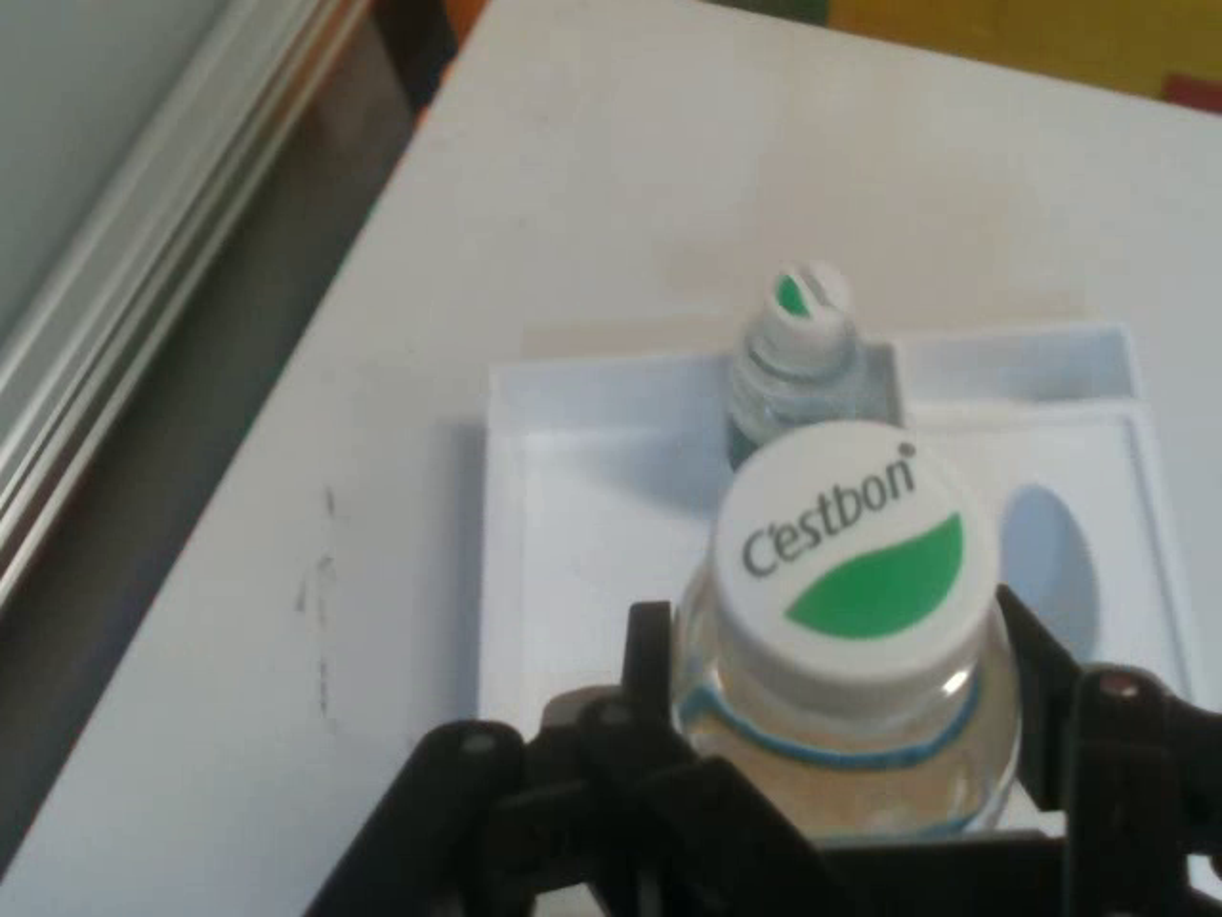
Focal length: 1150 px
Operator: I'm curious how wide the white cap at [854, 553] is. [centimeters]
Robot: 3.4 cm
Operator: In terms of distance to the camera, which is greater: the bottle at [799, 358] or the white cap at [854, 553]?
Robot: the bottle
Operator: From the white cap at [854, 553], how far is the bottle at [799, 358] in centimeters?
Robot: 33.8 cm
